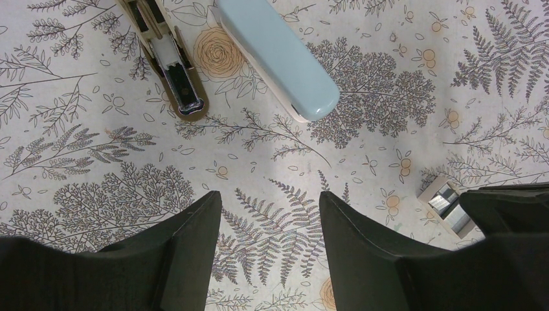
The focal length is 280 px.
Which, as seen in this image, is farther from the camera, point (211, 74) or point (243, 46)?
point (211, 74)

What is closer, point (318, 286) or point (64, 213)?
point (64, 213)

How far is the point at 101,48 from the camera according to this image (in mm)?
203

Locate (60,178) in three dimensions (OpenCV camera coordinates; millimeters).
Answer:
(-166, 15, 212)

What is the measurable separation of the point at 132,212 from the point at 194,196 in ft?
0.17

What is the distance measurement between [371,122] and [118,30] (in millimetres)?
212

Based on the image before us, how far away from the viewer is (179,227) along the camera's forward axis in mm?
91

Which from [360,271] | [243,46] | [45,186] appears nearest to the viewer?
[360,271]

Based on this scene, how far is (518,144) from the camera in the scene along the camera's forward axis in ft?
0.87

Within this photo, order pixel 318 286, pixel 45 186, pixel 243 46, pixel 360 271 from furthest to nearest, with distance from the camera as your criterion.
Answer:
pixel 318 286, pixel 45 186, pixel 243 46, pixel 360 271

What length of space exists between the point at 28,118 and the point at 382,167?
284mm

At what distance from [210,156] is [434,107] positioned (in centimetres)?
20.1

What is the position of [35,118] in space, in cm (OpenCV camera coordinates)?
(-17.8, -2.9, 20.4)

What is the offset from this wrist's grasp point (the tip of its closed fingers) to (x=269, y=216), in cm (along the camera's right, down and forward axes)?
(-0.3, 3.1, 9.1)

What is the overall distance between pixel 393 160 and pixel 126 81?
231 mm

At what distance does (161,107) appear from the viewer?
215mm

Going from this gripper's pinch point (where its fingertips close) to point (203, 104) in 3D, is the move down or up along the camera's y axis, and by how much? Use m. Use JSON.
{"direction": "up", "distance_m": 0.060}

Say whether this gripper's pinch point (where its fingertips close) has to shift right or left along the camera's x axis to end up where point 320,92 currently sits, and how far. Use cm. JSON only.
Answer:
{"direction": "right", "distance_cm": 3.0}

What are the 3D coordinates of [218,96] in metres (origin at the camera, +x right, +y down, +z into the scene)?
(-0.045, -0.049, 0.220)

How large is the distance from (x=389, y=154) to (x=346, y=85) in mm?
73

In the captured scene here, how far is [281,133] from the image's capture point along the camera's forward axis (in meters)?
0.23

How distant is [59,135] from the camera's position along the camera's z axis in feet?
0.68

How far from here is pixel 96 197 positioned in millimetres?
218

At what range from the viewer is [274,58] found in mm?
175

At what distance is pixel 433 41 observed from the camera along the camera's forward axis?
23.9cm

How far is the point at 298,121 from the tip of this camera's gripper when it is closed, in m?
0.09

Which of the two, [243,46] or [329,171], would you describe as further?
[329,171]
